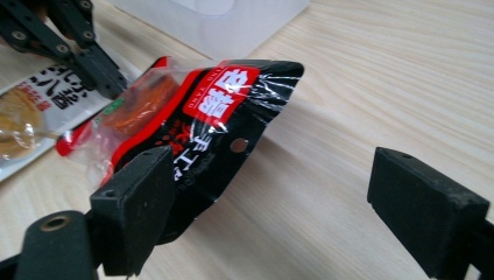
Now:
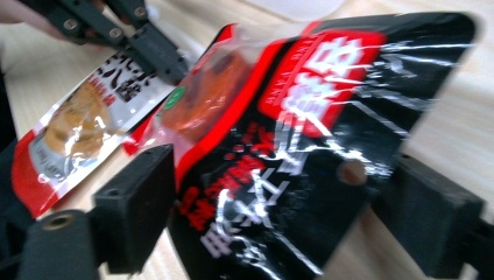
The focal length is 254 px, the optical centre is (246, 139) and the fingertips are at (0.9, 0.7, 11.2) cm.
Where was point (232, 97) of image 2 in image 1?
[163, 104]
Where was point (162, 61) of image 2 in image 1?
[104, 77]
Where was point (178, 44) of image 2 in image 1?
[119, 66]
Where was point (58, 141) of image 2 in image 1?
out of view
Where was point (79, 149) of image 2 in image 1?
[4, 149]
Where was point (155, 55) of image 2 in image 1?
[98, 72]
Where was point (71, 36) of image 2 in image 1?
[14, 45]
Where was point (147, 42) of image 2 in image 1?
[92, 60]
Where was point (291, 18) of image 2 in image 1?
[211, 57]
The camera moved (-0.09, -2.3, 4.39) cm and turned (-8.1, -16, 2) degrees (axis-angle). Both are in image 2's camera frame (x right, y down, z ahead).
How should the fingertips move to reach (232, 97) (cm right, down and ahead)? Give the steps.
Match in image 1: (163, 104)
Lens distortion: small
Without the rotation = (163, 104) rotated by (8.1, 16, -2) degrees = (234, 71)
Disparity in y = 71 − 97 = -26 px
Pixels from centre = 71 − 139 = -68 px
Depth = (focal length × move down − pixels from centre × move ahead) ÷ disparity = (254 × (-2.3) − (-68) × 4.39) ÷ (-26) = (-584.2 − (-298.52)) ÷ (-26) = -285.68 ÷ (-26) = 11.0 cm
Right of the camera = (x − centre x) × depth ÷ focal length = (232 − 246) × 11.0 ÷ 254 = -0.6 cm
Down from the camera = (y − centre y) × depth ÷ focal length = (97 − 139) × 11.0 ÷ 254 = -1.8 cm
Offset = (right, down, depth) − fingertips = (-0.6, -1.8, 11.0) − (0.9, 0.7, 11.2) = (-1.5, -2.5, -0.2) cm
Would the fingertips close on that exact spot? no
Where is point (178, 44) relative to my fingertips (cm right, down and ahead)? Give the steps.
Match in image 1: (119, 66)
Lens distortion: small, but the point shifts too little to triangulate reliably
Depth ≈ 21.0 cm
Right of the camera = (x − centre x) × depth ÷ focal length = (178 − 246) × 21.0 ÷ 254 = -5.6 cm
Down from the camera = (y − centre y) × depth ÷ focal length = (44 − 139) × 21.0 ÷ 254 = -7.9 cm
Offset = (right, down, depth) − fingertips = (-5.6, -7.9, 21.0) − (0.9, 0.7, 11.2) = (-6.5, -8.6, 9.8) cm
Would the fingertips close on that exact spot? no
